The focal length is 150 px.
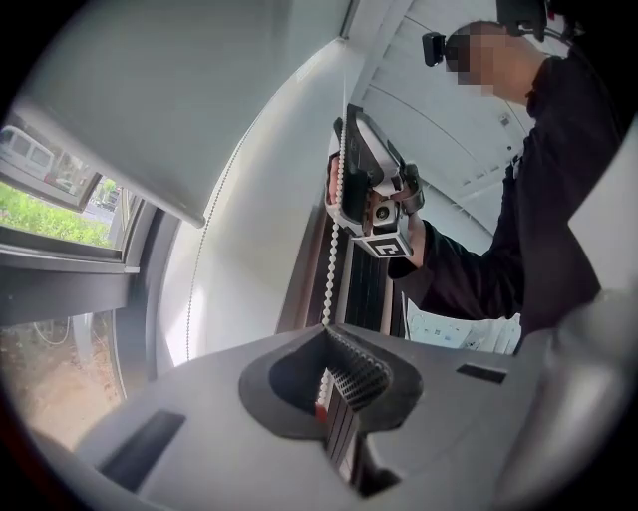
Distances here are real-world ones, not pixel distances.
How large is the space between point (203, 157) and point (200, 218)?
0.129 metres

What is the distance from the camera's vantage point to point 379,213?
0.597 ft

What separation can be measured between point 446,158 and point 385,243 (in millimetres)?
2172

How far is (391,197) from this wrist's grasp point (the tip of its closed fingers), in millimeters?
174

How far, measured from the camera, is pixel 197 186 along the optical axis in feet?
0.785

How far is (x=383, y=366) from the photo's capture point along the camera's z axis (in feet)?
0.199

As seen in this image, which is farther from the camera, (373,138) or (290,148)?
(290,148)

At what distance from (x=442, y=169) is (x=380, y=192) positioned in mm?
2231

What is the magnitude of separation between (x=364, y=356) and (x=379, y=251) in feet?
0.528

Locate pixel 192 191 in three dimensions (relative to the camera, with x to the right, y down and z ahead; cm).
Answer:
(-25.4, -12.7, 23.3)

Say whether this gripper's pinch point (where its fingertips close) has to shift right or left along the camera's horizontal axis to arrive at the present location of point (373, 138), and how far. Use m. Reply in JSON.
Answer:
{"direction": "right", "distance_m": 0.047}

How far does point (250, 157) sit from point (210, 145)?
102 mm

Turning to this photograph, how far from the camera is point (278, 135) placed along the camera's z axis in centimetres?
33.7

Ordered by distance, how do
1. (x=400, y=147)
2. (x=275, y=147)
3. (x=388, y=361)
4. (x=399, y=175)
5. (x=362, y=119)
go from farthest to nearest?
1. (x=400, y=147)
2. (x=275, y=147)
3. (x=399, y=175)
4. (x=362, y=119)
5. (x=388, y=361)

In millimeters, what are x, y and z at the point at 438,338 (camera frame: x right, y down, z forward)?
(1455, 1045, 1436)

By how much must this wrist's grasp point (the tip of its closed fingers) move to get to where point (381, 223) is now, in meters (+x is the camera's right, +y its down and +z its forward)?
(0.068, -0.093, 0.068)

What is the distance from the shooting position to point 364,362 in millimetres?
71

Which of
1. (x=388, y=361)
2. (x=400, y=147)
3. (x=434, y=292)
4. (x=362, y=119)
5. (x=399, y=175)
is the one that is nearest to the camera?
(x=388, y=361)

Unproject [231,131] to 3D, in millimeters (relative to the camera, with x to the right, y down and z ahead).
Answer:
(-208, -290, 263)

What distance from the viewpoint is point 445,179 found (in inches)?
62.74

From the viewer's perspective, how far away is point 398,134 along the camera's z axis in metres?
1.310

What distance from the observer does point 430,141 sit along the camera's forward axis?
4.032 ft

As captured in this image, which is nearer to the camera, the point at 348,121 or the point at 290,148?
the point at 348,121

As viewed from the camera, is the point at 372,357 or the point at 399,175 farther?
the point at 399,175

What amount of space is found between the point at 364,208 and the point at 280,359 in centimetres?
18.5

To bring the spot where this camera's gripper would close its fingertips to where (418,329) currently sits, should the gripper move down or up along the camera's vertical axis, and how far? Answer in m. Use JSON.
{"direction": "down", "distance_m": 0.780}

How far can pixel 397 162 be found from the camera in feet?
0.471
